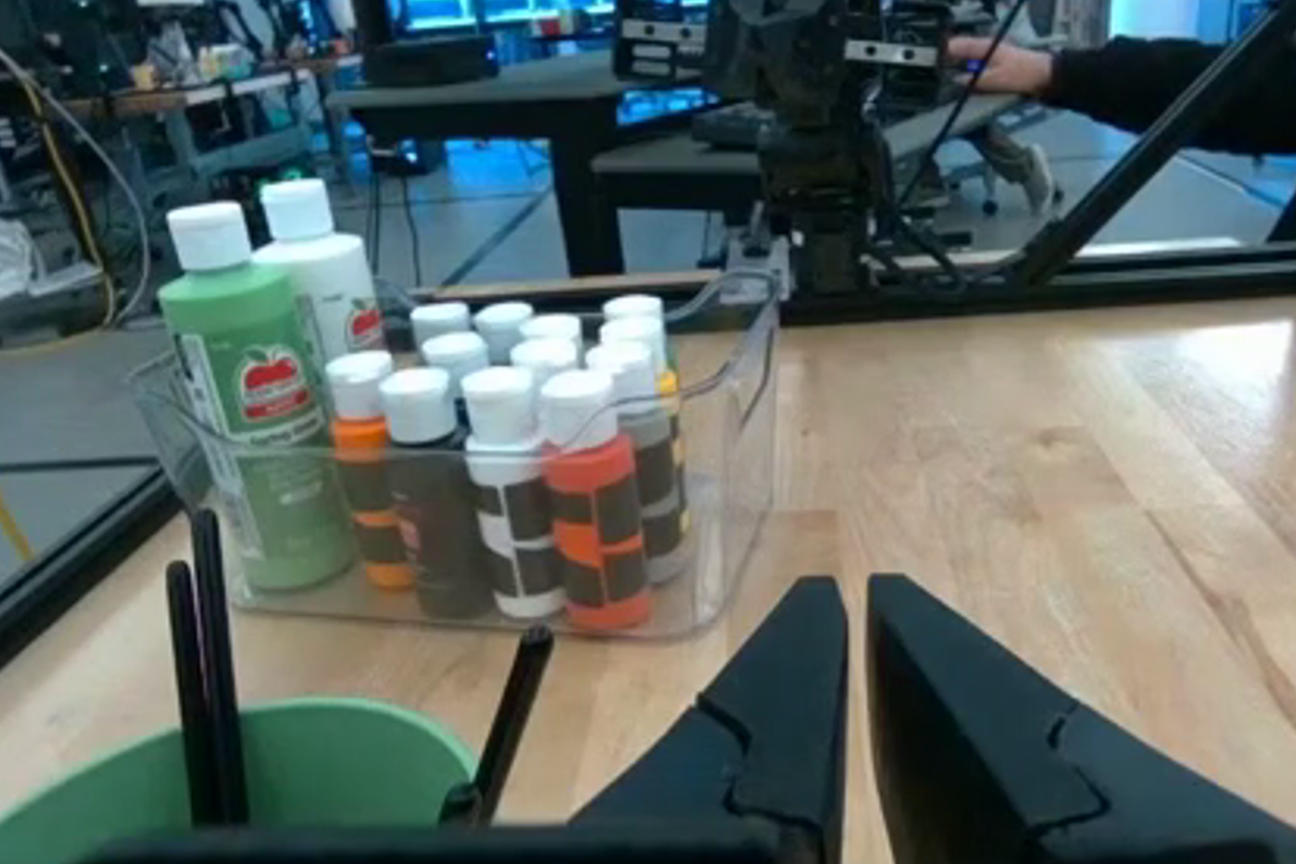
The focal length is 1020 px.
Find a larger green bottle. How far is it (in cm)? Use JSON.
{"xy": [230, 302], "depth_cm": 39.4}
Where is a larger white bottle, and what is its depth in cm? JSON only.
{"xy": [320, 255], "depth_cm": 44.2}
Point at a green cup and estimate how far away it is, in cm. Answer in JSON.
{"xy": [355, 765], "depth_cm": 17.3}
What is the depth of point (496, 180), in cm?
489.0
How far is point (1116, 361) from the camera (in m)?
0.620
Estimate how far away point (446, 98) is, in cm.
119.4
